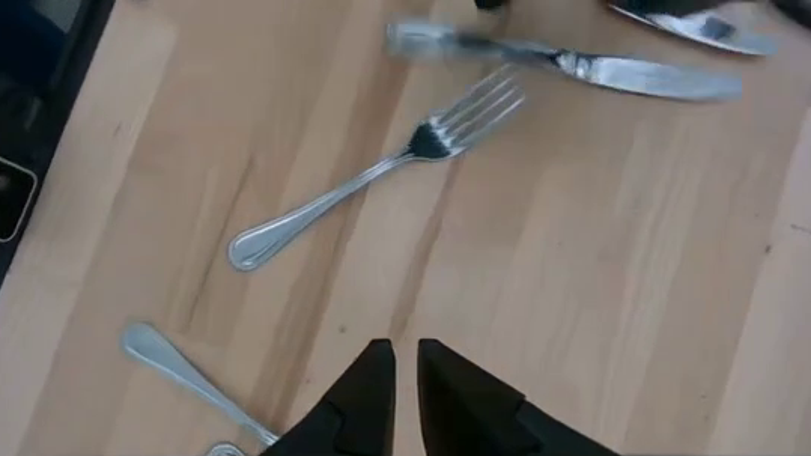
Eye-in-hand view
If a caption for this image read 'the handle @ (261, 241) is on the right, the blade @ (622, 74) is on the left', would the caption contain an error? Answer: yes
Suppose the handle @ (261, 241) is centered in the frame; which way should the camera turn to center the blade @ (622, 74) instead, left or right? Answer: right
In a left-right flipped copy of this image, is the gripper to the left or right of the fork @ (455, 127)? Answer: right
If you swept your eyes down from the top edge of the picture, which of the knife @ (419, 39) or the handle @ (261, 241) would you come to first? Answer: the knife
